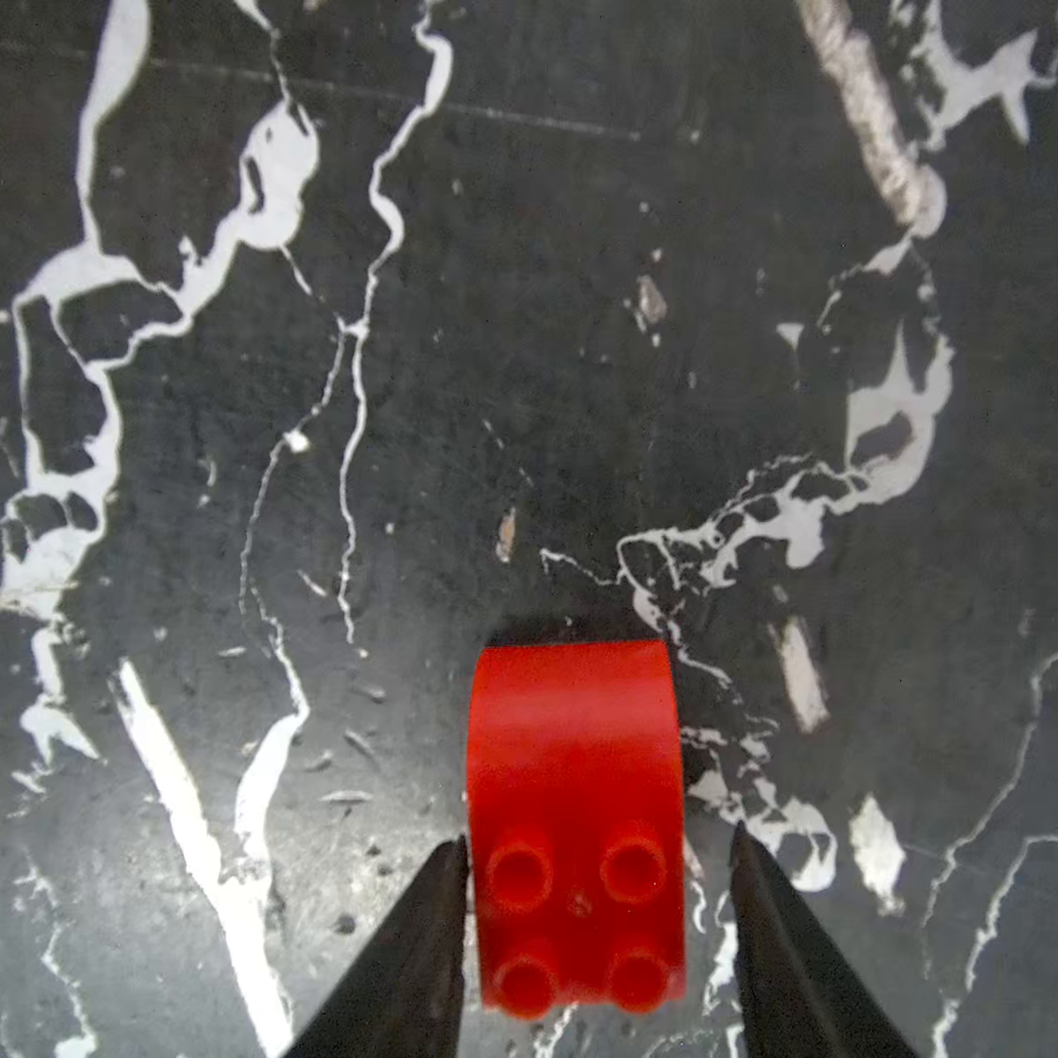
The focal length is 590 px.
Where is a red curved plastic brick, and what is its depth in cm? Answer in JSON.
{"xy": [571, 769], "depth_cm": 8.6}
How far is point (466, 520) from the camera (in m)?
0.101
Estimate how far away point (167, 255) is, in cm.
9.5
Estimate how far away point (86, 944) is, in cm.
10.9
